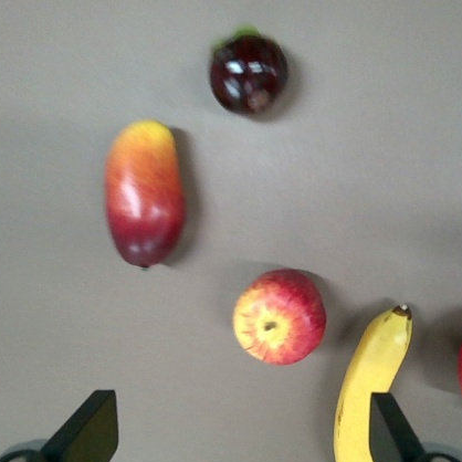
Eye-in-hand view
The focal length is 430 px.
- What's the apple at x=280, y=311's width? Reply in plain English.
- Close to 2.9 in.
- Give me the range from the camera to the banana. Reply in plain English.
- About 13.1 in.
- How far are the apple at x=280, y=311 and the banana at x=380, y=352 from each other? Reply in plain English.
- roughly 3.5 in
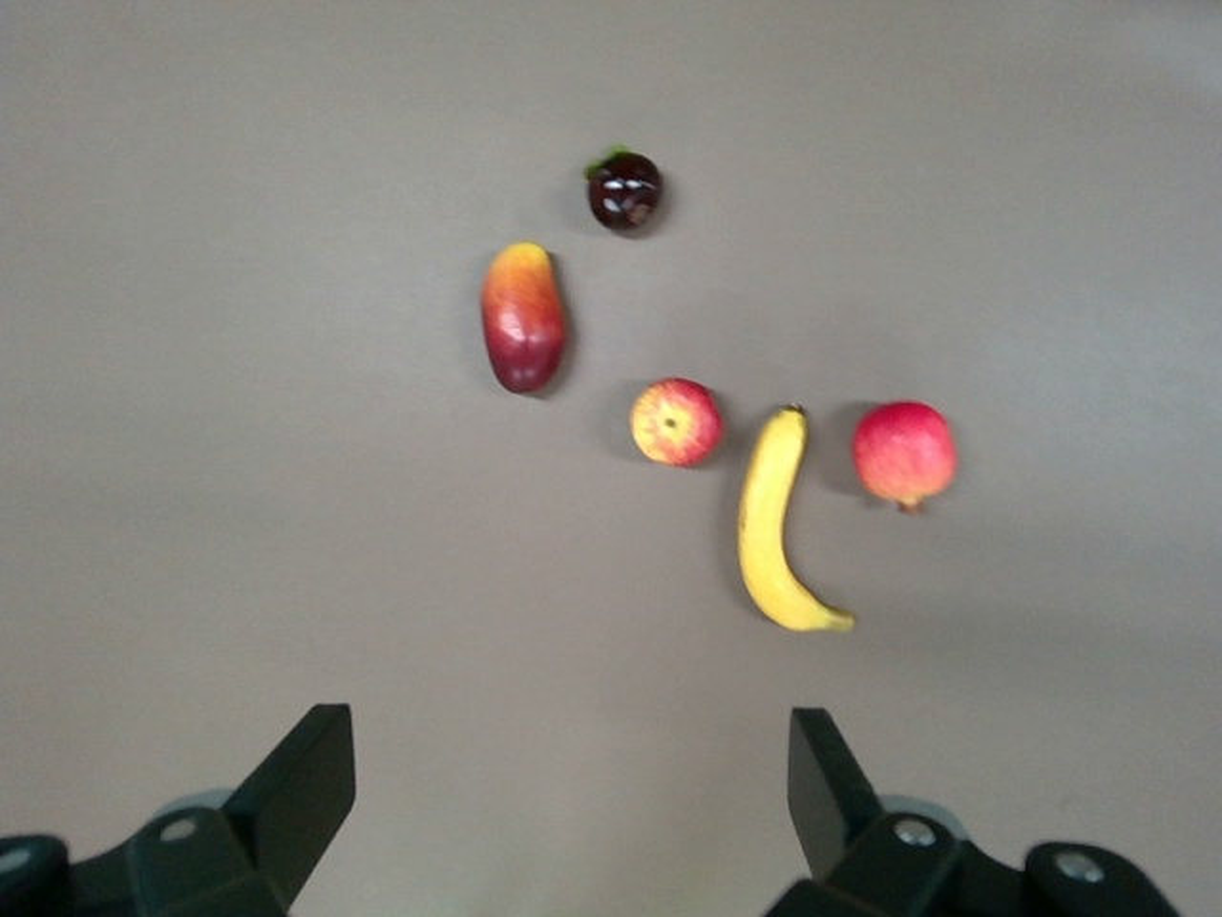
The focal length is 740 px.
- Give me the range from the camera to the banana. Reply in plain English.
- About 23.6 in.
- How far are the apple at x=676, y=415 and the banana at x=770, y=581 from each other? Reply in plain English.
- roughly 6.2 in
